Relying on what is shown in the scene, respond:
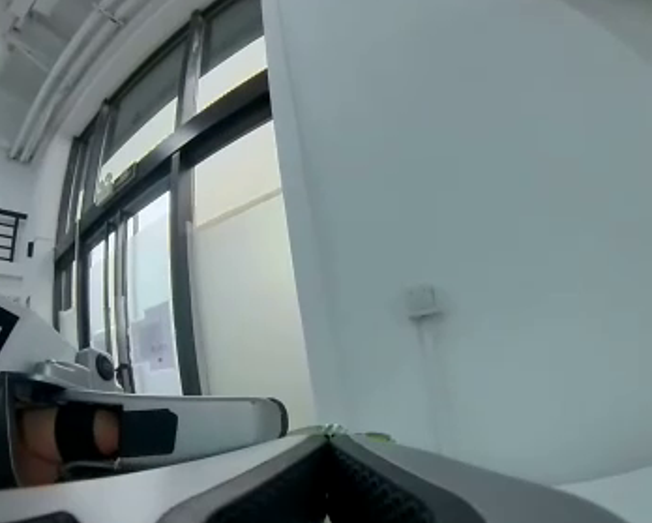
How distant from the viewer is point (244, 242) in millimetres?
1509

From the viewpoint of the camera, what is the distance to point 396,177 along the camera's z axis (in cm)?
85.1

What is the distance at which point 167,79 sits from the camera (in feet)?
8.163

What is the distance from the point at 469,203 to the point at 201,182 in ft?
5.455

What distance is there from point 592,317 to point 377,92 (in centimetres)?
96.2

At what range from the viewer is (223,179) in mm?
1700

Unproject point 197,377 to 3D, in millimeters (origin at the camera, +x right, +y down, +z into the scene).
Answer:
(-752, 656, 1466)

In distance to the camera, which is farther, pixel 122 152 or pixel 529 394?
pixel 122 152

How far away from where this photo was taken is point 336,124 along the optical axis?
98.4cm

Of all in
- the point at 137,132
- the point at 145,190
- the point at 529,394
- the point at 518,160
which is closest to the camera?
the point at 529,394

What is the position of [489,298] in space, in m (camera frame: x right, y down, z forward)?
(0.432, 0.089, 0.674)

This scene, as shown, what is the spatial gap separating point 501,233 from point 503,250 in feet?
0.154

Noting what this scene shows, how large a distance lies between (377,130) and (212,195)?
1193 millimetres

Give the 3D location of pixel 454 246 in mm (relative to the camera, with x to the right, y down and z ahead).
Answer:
(352, -48, 742)

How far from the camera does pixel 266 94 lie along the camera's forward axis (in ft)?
4.993

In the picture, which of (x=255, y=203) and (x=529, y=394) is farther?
(x=255, y=203)

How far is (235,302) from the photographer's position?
1.470 metres

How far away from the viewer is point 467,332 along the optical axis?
683mm

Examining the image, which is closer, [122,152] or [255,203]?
[255,203]

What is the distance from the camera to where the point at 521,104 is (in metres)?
0.722

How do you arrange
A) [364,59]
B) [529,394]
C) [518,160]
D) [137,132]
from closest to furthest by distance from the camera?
[529,394] → [518,160] → [364,59] → [137,132]

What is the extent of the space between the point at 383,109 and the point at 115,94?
13.190 feet

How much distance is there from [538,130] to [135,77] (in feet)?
13.712
